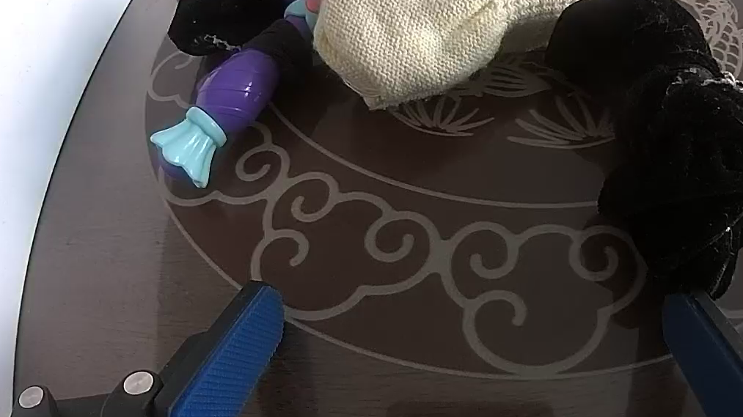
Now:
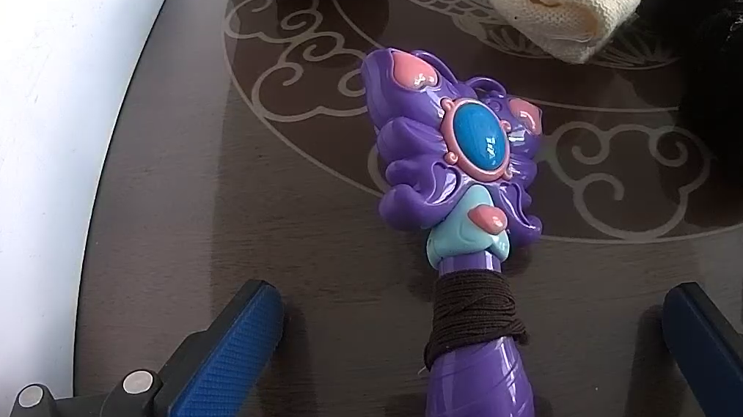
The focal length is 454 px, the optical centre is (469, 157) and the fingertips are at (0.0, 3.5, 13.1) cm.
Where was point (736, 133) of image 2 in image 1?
[663, 241]
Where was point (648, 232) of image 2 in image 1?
[548, 366]
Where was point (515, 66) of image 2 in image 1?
[426, 147]
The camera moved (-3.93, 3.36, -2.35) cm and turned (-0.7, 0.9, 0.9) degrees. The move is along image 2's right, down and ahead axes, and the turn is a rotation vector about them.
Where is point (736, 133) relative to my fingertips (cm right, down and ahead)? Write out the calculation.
Same point in image 1: (663, 241)
Lens distortion: too large to triangulate
Estimated depth ≈ 14.5 cm
Right of the camera ≈ 9.8 cm
Down from the camera ≈ -0.9 cm
Offset = (right, down, depth) − fingertips = (9.8, -0.9, 14.5) − (0.0, 3.5, 13.1) = (9.8, -4.4, 1.4) cm
Between the fingers? no
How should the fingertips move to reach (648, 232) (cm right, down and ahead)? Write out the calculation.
Same point in image 1: (548, 366)
Lens distortion: too large to triangulate
Estimated depth ≈ 14.6 cm
Right of the camera ≈ 6.1 cm
Down from the camera ≈ 2.6 cm
Offset = (right, down, depth) − fingertips = (6.1, 2.6, 14.6) − (0.0, 3.5, 13.1) = (6.1, -0.9, 1.5) cm
Between the fingers? no
